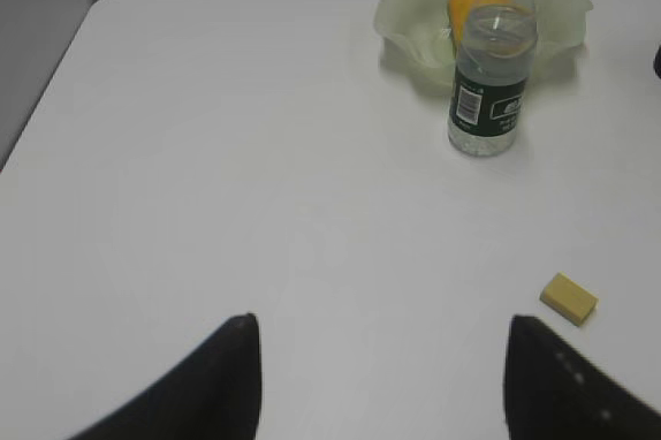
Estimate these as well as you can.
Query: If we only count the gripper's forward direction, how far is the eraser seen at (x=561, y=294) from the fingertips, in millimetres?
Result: Approx. 237 mm.
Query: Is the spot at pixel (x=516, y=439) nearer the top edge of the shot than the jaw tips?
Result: No.
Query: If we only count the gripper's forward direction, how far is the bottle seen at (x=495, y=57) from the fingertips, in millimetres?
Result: Approx. 328 mm.
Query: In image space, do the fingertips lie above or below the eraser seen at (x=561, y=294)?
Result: In the picture, the fingertips are below the eraser seen at (x=561, y=294).
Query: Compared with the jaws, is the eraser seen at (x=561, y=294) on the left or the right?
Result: The answer is right.
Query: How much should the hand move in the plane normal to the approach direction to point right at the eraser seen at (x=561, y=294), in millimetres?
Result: It's 125 mm right and 117 mm down in the gripper's frame.
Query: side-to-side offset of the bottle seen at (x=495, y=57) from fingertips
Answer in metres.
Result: 0.088 m right.
